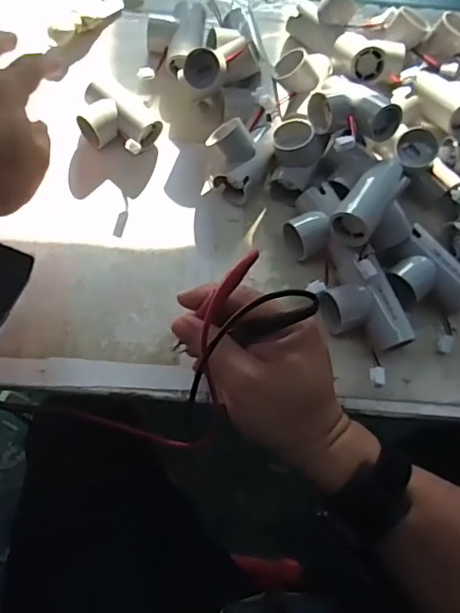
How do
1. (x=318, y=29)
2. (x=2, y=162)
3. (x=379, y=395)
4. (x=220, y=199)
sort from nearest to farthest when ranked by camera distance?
(x=2, y=162) → (x=379, y=395) → (x=220, y=199) → (x=318, y=29)

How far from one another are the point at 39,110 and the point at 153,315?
0.769 feet

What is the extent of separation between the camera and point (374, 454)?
13.53 inches

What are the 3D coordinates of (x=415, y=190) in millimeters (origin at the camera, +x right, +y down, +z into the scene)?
(167, -107, 473)

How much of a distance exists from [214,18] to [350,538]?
48.6 cm

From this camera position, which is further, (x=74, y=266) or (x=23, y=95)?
(x=74, y=266)

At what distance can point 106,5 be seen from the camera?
0.519 m

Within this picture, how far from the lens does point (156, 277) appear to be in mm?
431

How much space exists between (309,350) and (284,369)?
0.021m

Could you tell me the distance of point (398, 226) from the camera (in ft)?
1.391

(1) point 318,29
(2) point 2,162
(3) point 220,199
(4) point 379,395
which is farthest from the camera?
(1) point 318,29

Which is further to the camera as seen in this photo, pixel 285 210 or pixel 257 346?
pixel 285 210

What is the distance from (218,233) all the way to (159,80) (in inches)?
7.01

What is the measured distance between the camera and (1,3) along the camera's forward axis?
52.3 cm

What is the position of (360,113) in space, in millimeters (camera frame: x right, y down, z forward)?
(109, -162, 428)

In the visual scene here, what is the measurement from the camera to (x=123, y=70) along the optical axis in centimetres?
50.9

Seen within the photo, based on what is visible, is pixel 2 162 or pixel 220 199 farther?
pixel 220 199

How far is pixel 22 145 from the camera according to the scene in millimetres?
335

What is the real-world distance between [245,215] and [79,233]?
0.482 ft

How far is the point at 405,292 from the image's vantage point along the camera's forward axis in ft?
1.367

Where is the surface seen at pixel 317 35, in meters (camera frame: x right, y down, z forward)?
(0.089, -0.279, 0.517)

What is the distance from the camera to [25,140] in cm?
33.6

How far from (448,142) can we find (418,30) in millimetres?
122
